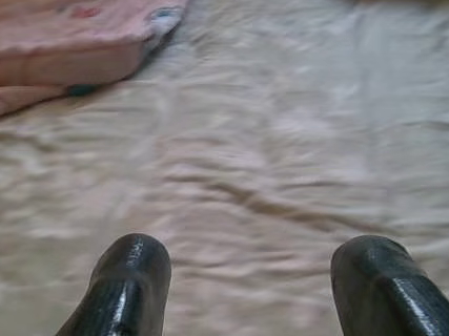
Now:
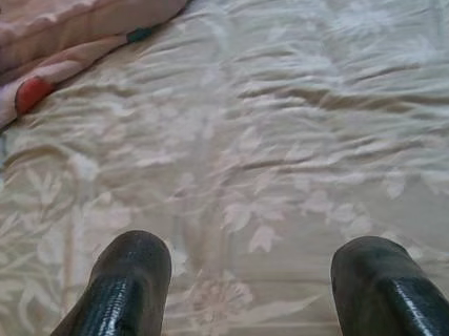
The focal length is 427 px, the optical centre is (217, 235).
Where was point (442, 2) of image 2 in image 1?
[380, 126]
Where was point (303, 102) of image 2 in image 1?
[229, 198]
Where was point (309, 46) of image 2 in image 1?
[248, 141]
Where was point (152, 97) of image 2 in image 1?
[73, 159]
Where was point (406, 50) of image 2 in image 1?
[340, 166]
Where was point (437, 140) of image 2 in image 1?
hidden
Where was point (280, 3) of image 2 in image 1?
[229, 91]
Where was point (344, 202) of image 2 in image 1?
[247, 323]
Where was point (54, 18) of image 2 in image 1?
out of view
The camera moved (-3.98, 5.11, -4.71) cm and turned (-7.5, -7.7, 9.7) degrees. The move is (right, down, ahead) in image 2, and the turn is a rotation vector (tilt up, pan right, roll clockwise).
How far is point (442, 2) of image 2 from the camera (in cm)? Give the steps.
Match in image 1: (380, 126)
Lens distortion: too large to triangulate
Estimated depth: about 55.2 cm
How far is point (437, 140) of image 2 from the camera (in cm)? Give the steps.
Match in image 1: hidden, so can't triangulate
Estimated depth: about 42.3 cm
